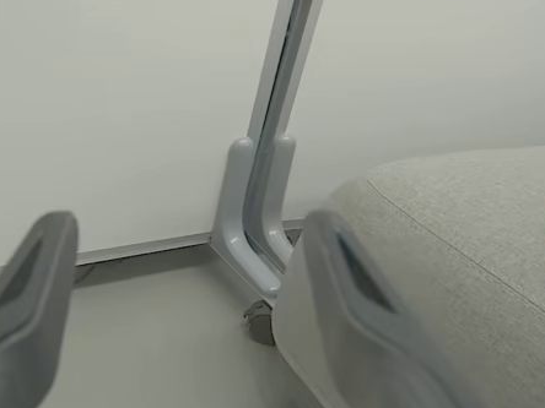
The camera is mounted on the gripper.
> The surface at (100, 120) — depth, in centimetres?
around 72.1 centimetres
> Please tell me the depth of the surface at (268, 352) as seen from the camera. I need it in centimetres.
around 84.8 centimetres
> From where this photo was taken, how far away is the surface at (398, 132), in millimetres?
around 1059 millimetres
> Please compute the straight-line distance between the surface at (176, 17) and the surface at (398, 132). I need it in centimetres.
around 49.2 centimetres
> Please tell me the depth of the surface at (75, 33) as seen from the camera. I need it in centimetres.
around 64.7 centimetres
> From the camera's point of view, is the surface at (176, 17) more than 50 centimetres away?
yes
